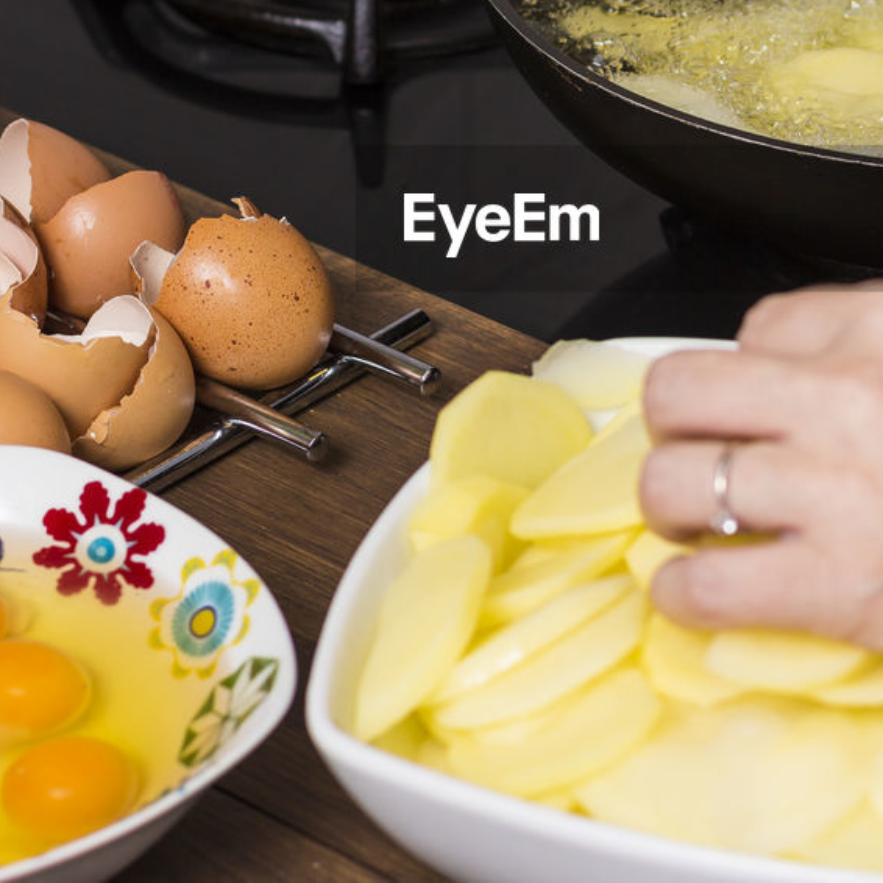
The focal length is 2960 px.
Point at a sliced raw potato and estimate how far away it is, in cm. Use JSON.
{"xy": [738, 777], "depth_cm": 54.4}
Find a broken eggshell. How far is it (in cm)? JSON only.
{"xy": [100, 376], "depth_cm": 67.3}
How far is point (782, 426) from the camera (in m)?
0.547
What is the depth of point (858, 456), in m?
0.541
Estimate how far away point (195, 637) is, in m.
0.602
